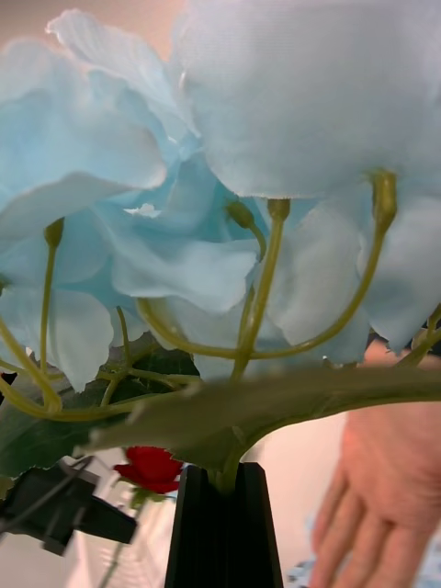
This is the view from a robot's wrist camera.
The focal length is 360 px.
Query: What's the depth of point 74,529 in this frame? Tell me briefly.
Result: Roughly 36.0 cm from the viewpoint.
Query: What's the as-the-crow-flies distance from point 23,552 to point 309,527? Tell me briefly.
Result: Close to 205.5 cm.
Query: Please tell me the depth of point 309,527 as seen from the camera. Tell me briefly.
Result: 47.5 cm or so.
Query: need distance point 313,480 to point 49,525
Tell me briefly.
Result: Roughly 35.2 cm.
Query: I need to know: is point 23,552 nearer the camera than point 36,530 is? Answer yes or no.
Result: no
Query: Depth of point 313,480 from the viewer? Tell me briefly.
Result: Estimated at 52.0 cm.
